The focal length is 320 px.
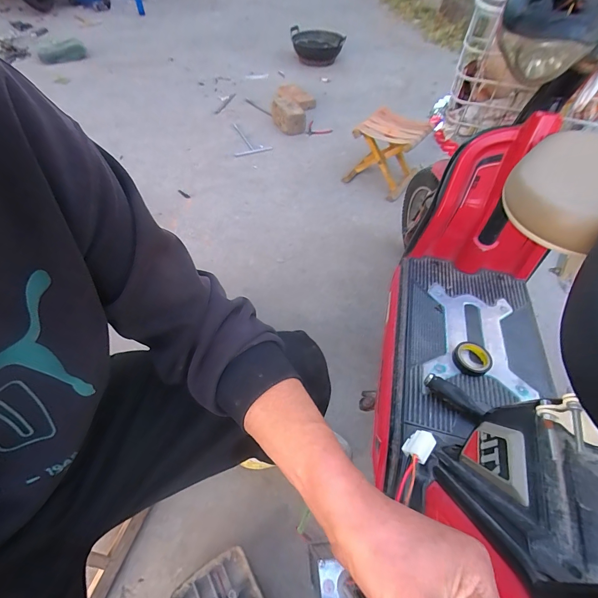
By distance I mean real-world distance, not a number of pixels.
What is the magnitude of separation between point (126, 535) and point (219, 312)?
643 millimetres

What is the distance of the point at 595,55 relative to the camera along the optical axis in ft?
1.50

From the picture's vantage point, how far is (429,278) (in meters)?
0.72

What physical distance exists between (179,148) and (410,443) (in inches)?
58.40

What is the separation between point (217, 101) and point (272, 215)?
91.4cm

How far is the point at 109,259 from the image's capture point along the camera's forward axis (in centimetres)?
24.6

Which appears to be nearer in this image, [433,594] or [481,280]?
[433,594]

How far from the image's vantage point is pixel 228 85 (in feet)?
6.08

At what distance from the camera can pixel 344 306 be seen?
1.07 metres

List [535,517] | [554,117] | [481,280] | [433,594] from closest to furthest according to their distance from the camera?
1. [433,594]
2. [535,517]
3. [554,117]
4. [481,280]

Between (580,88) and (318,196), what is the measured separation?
93.9 centimetres

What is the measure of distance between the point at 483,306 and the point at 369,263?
57.4 centimetres

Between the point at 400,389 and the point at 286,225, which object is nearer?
the point at 400,389

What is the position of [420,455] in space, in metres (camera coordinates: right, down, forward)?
(0.109, 0.140, 0.291)

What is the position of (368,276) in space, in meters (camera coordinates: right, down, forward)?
(0.252, -0.081, 1.173)

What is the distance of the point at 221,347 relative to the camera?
12.79 inches

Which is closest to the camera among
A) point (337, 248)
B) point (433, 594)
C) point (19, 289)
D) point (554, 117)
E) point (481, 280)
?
point (433, 594)

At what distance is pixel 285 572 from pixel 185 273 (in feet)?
2.21

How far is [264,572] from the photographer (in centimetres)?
65.4

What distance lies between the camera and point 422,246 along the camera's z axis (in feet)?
2.42

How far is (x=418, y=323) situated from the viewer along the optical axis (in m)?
0.65

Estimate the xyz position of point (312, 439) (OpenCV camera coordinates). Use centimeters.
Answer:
(1.1, 11.1, 25.8)
